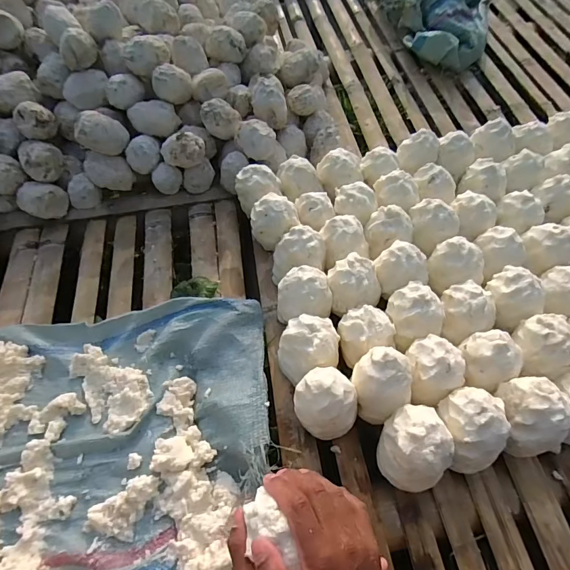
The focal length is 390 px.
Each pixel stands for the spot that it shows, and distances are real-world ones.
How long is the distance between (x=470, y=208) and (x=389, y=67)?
1.958ft

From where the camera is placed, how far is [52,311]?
0.683 metres

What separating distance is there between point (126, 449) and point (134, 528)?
0.100m

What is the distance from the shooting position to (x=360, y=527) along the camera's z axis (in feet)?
1.157

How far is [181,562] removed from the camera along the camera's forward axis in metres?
0.480

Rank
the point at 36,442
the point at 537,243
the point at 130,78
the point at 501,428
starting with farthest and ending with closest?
1. the point at 130,78
2. the point at 537,243
3. the point at 36,442
4. the point at 501,428

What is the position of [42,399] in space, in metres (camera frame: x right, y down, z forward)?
(-0.374, 0.177, 0.600)

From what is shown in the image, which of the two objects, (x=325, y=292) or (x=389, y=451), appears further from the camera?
(x=325, y=292)

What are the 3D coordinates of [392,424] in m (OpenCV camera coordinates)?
(0.137, 0.179, 0.497)

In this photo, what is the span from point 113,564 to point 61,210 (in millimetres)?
608

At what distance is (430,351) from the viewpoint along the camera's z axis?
1.730 ft

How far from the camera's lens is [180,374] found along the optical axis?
0.618 metres

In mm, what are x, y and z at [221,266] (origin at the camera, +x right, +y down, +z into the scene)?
(-118, -35, 726)

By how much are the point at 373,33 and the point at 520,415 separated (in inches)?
43.79

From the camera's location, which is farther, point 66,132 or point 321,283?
point 66,132

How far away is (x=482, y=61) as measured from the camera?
1.056 m

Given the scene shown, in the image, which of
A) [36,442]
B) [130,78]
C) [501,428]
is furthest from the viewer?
[130,78]

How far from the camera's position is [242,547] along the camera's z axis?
1.125 ft

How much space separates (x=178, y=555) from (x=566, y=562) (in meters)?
0.486

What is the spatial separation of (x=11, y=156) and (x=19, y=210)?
102 millimetres

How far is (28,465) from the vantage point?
53.1cm

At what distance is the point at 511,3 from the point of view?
1.212 m
